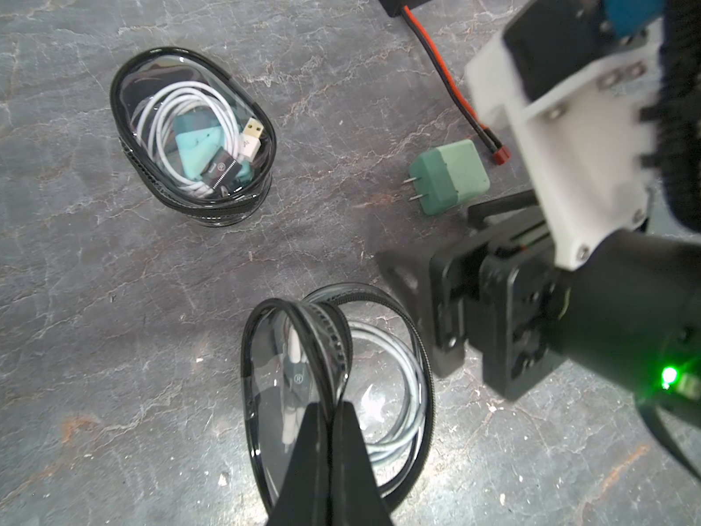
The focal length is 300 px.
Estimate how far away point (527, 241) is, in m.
0.129
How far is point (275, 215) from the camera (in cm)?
21.4
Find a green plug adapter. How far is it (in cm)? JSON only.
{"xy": [447, 175], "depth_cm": 21.2}
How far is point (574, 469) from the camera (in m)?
0.220
